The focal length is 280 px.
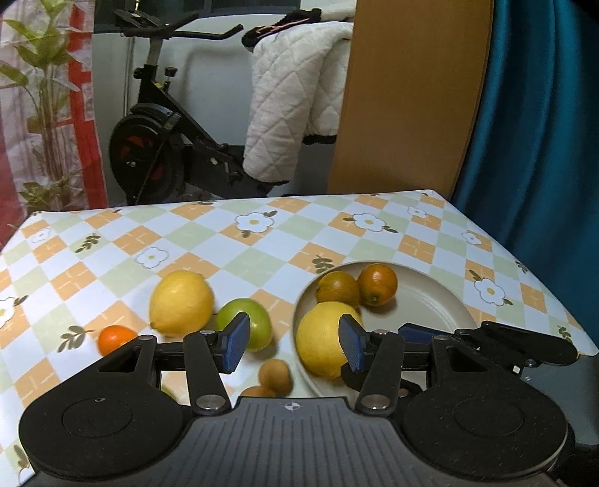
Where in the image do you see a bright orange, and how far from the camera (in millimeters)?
(377,284), 263 millimeters

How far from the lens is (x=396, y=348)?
9.2cm

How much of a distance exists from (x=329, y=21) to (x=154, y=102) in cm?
75.3

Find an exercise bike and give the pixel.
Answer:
(164, 142)

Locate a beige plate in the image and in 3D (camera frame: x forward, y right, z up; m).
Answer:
(423, 304), at (0.288, 0.146, -0.056)

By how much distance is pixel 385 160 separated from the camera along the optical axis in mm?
610

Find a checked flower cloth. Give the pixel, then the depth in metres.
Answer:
(261,239), 0.371 metres

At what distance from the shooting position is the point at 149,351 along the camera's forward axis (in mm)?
84

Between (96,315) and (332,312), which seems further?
(96,315)

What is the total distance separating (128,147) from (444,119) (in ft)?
4.012

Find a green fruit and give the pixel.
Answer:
(254,318)

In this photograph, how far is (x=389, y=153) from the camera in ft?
1.959

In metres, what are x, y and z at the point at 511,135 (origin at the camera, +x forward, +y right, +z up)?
(0.443, 0.488, 0.265)

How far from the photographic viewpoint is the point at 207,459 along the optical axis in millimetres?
42

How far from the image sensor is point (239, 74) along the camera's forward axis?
1.060 metres

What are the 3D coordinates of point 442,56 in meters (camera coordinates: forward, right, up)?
(0.426, 0.320, 0.422)

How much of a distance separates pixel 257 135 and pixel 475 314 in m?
0.696

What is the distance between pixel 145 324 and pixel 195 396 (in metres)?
0.220

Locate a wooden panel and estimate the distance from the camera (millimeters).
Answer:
[407,97], 507 millimeters

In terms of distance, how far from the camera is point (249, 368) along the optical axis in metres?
0.223

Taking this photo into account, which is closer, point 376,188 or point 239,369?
point 239,369

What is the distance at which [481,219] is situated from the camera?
1.870 ft
